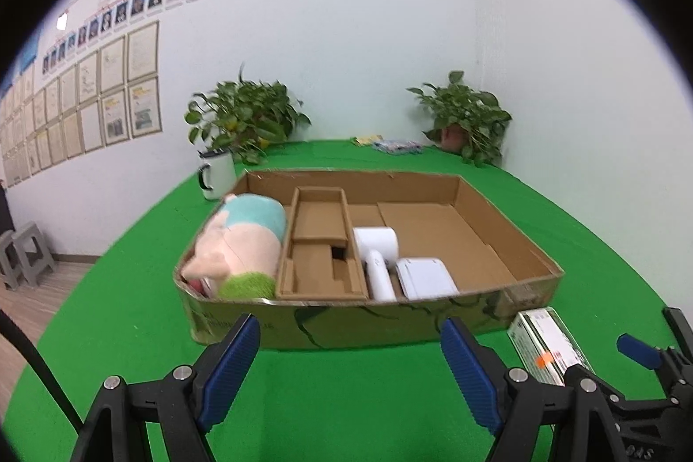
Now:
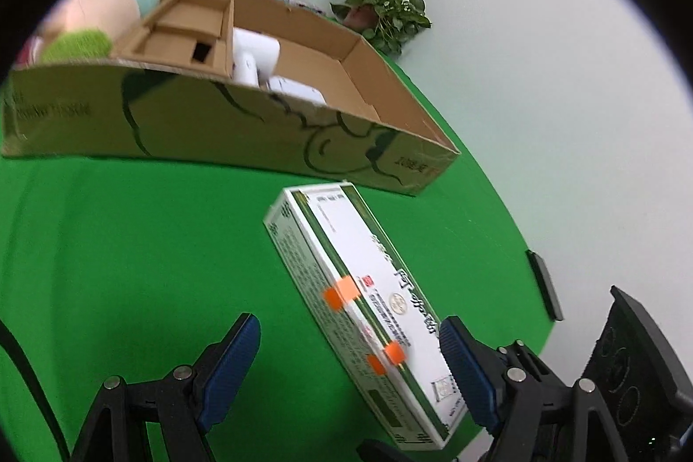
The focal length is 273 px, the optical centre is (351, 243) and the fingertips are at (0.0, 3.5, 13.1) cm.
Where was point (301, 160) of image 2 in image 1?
[434, 331]
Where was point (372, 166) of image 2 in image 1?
[491, 317]
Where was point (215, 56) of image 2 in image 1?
[350, 278]
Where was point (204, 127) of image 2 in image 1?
[359, 329]
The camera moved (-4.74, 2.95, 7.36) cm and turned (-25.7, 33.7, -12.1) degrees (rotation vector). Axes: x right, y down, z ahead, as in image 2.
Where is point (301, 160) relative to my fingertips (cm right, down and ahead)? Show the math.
Match in image 1: (434, 331)
Lens distortion: too large to triangulate
Estimated depth ≈ 20.1 cm
Right of the camera ≈ -3.8 cm
Down from the camera ≈ -6.4 cm
Offset = (right, down, depth) - fingertips = (-3.8, -6.4, 20.1) - (0.0, 3.5, 13.1) = (-3.8, -9.9, 7.0) cm
Between the fingers? no
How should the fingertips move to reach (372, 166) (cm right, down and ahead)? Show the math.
Match in image 1: (491, 317)
Lens distortion: too large to triangulate
Estimated depth ≈ 24.0 cm
Right of the camera ≈ 1.9 cm
Down from the camera ≈ -7.0 cm
Offset = (right, down, depth) - fingertips = (1.9, -7.0, 24.0) - (0.0, 3.5, 13.1) = (1.9, -10.5, 10.9) cm
Between the fingers? no
